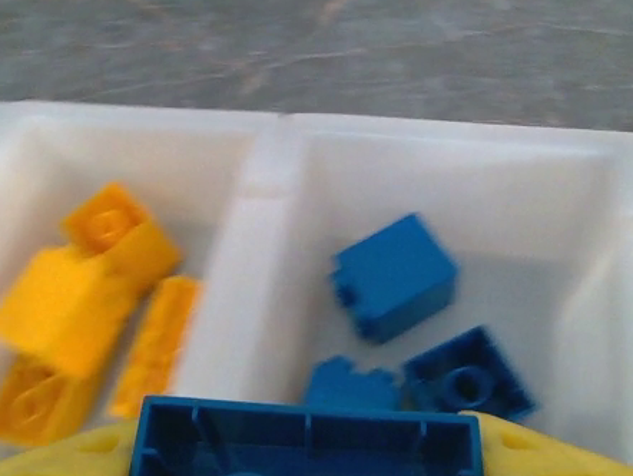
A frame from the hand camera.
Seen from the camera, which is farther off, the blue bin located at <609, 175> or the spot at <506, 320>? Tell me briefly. Looks like the spot at <506, 320>.
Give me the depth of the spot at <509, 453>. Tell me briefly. About 3.0 in.
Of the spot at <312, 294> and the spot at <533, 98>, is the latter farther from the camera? yes
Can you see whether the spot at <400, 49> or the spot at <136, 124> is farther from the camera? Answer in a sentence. That's the spot at <400, 49>.
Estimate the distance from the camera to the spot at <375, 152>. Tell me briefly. Approximately 7.8 in.
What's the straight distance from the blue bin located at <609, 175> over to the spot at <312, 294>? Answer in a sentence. It comes to 4.6 in.
